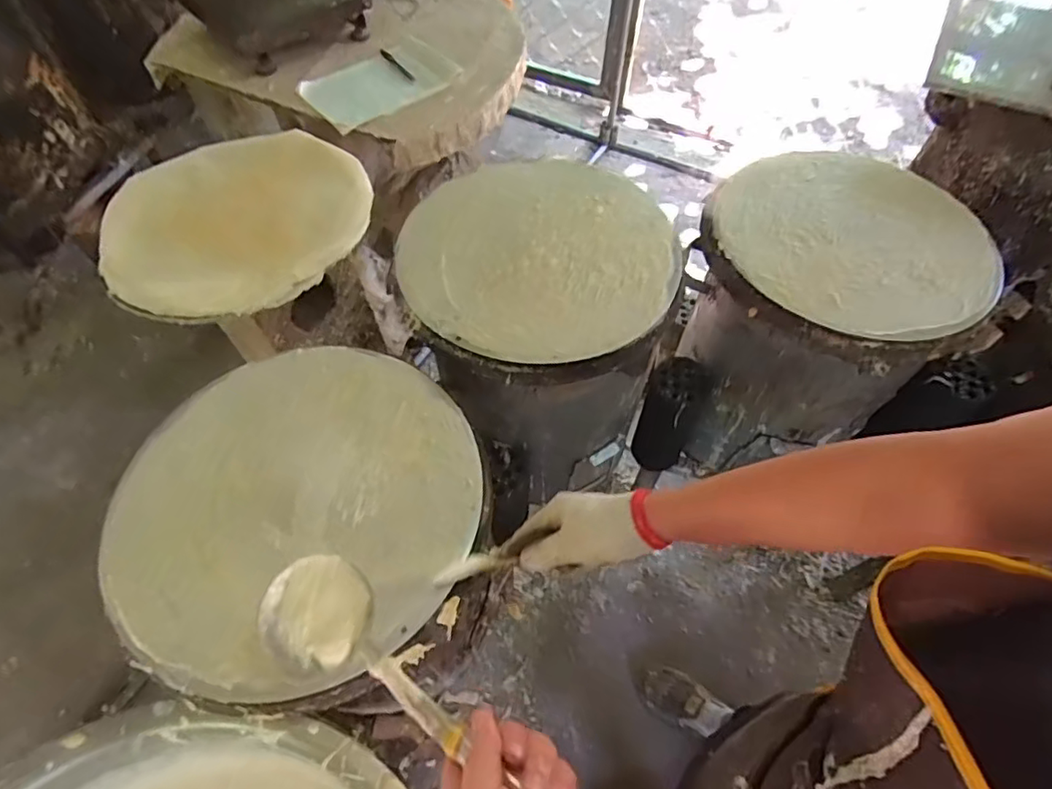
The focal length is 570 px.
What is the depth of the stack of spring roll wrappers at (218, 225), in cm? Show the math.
Endpoints: (97, 255), (373, 202)
Actual size ≈ 41.5 cm
Apparent size = √((373 − 97)² + (255 − 202)²) = 281 px
Depth = focal length × actual size / apparent size = 570 × 41.5 / 281 = 84.2 cm
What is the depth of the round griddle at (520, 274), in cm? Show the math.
Endpoints: (394, 261), (681, 261)
Actual size ≈ 39.4 cm
Apparent size = 681 − 394 = 287 px
Depth = focal length × actual size / apparent size = 570 × 39.4 / 287 = 78.3 cm
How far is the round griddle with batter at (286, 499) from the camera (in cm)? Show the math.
Endpoints: (104, 523), (480, 523)
Actual size ≈ 40.3 cm
Apparent size = 480 − 104 = 376 px
Depth = focal length × actual size / apparent size = 570 × 40.3 / 376 = 61.1 cm
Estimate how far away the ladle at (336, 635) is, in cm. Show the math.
Endpoints: (258, 612), (466, 739)
Actual size ≈ 16.6 cm
Apparent size = √((466 − 258)² + (739 − 612)²) = 244 px
Depth = focal length × actual size / apparent size = 570 × 16.6 / 244 = 38.8 cm
